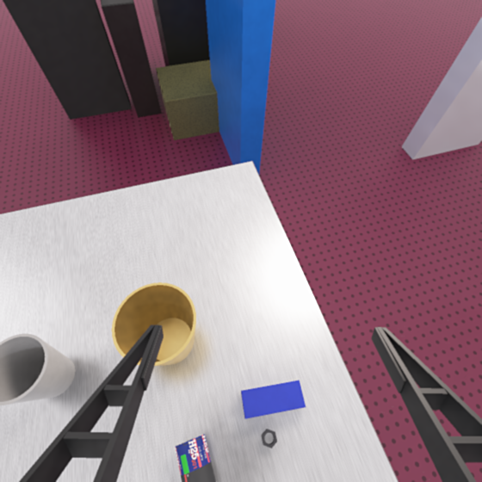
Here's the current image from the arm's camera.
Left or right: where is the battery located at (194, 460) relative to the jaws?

left

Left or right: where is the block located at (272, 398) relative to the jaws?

right

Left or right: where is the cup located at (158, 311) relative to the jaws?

left

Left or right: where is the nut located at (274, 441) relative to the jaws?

right

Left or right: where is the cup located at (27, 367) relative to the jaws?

left

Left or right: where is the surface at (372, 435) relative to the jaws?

right

